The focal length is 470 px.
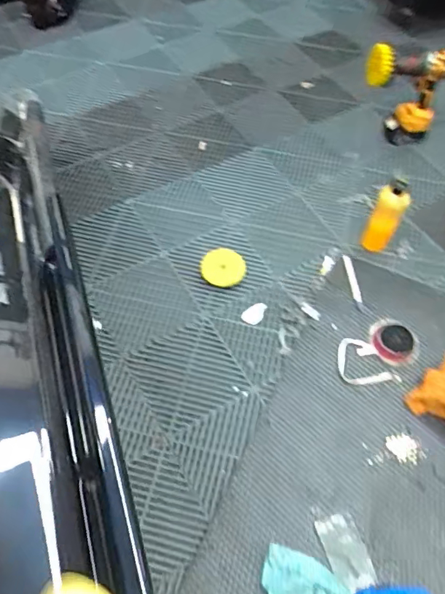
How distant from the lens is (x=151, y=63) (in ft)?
5.417

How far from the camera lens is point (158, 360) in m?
0.984

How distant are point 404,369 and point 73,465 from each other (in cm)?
73.8

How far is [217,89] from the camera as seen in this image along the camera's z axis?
149.5 cm

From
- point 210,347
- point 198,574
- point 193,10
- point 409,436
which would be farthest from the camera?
point 193,10

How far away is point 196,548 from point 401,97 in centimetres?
120.2

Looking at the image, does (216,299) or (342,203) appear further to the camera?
(342,203)

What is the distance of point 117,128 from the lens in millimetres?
1411

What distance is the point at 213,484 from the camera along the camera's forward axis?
0.849m

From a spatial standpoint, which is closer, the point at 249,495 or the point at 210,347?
the point at 249,495

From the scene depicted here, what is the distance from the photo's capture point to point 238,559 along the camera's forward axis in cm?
78.0

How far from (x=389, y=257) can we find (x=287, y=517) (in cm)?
63.9

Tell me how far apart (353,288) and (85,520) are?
811mm

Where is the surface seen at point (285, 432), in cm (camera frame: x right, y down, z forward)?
(12.3, 26.4, 90.8)

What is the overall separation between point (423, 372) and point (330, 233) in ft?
1.363

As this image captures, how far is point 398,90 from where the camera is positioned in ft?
4.115

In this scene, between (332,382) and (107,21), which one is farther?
(107,21)

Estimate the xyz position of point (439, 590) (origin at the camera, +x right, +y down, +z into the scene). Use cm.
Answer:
(35.1, 47.5, 75.7)

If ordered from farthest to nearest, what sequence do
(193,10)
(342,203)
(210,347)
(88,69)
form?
(193,10)
(88,69)
(342,203)
(210,347)

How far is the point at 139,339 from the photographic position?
100.6cm

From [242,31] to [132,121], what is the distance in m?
0.673

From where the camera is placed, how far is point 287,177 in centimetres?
130.8

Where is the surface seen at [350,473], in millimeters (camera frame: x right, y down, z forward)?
(233, 323, 852)
